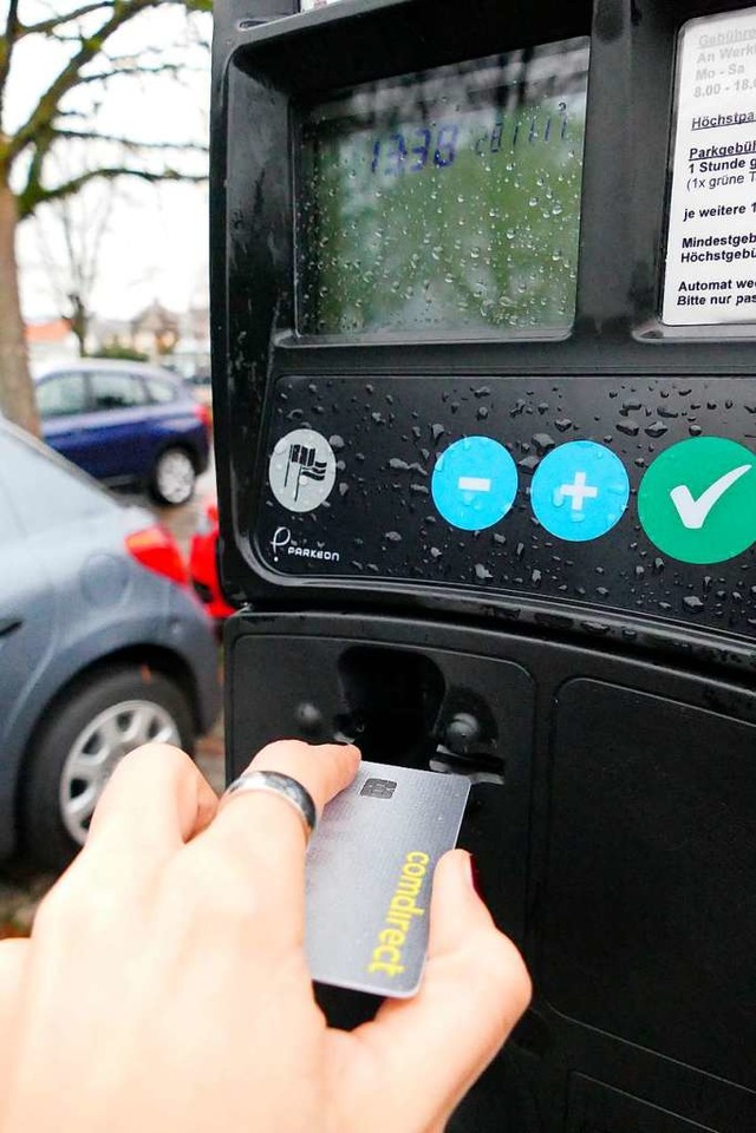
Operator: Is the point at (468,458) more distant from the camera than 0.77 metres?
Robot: No.
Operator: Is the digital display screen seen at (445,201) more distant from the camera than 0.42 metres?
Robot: Yes.
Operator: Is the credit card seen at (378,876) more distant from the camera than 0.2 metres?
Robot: Yes.
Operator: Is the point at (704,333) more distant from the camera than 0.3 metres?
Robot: Yes.
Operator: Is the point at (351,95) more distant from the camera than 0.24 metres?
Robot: Yes.
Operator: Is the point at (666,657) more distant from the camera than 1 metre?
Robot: No.
